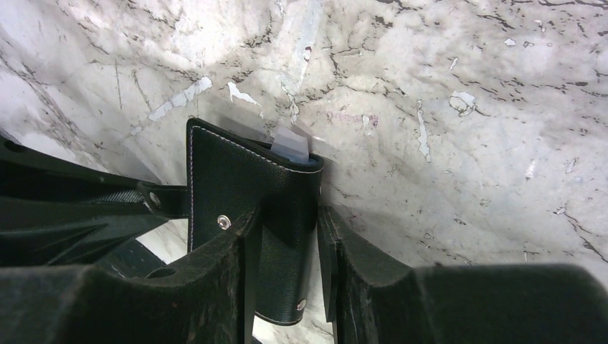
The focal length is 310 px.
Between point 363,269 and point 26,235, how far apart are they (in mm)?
160

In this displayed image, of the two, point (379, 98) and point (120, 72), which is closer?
point (379, 98)

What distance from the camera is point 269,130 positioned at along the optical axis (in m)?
0.150

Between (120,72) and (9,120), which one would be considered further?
(9,120)

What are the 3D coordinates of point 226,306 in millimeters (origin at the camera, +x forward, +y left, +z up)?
(77, 20, -33)

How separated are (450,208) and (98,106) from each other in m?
0.233

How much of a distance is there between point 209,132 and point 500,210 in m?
0.125

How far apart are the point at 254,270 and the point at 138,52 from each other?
14.2 centimetres

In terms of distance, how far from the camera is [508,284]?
0.033 meters

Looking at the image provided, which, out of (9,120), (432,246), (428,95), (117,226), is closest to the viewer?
(428,95)

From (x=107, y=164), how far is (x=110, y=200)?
0.073m

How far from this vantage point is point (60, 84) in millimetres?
232

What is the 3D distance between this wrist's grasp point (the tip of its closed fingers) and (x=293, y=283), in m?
0.040

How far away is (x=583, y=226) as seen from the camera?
0.101 m

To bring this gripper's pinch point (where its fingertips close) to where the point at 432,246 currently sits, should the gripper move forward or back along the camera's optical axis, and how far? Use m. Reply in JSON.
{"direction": "back", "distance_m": 0.018}

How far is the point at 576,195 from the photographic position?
0.098 m

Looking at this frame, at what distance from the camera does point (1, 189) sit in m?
0.154

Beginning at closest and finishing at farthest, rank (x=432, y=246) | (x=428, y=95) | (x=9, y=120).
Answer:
(x=428, y=95) → (x=432, y=246) → (x=9, y=120)

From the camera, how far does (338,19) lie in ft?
0.374

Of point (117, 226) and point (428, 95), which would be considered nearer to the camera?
point (428, 95)

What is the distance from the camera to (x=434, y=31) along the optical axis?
10.1 cm

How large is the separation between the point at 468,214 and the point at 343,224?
4.8cm

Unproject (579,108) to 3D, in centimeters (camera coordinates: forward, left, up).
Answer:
(9.0, -8.0, 1.9)

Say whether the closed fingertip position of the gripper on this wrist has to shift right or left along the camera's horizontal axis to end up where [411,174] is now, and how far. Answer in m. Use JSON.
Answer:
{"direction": "right", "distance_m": 0.049}

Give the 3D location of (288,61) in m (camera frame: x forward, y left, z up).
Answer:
(0.131, 0.007, 0.048)

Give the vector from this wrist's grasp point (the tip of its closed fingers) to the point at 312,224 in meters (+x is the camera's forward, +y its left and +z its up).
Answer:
(-0.001, -0.010, -0.006)

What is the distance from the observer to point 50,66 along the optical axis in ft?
0.752
